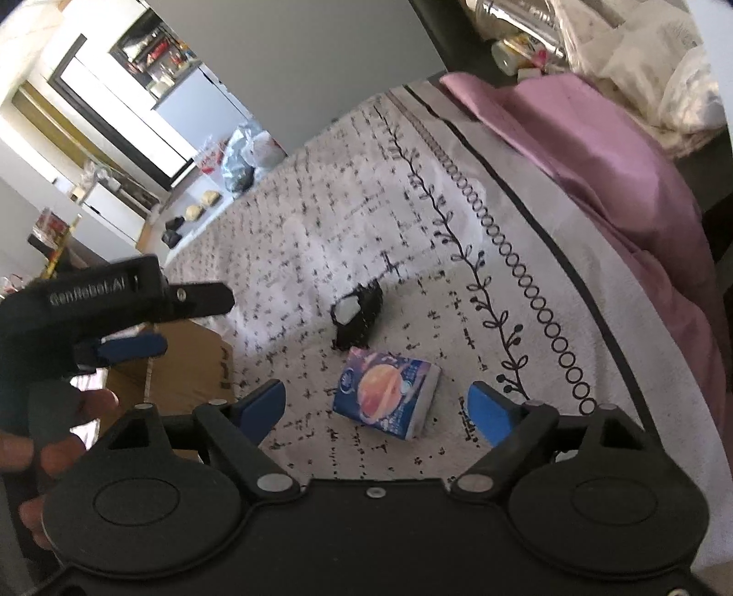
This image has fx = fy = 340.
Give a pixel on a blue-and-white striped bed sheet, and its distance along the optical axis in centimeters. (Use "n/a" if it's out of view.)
n/a
In the actual world, the spot at pixel [474, 112] is how far from the open cardboard box at [188, 367] in centimeters? Tell me briefly. (Use "n/a" if it's out of view.)
Looks like 39.8 centimetres.
When you look at this picture and think about how far things are from the camera, which would you say is nearer, the spot at pixel [590, 146] or the spot at pixel [565, 367]? Tell me briefly.
The spot at pixel [565, 367] is the nearer one.
Where along the depth axis is the blue tissue pack at [387, 397], counting from the camera in centimeters? Tell me briefly. (Use "n/a" if it's out of view.)
About 21.5 centimetres from the camera.
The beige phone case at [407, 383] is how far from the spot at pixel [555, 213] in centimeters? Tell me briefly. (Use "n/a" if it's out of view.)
n/a
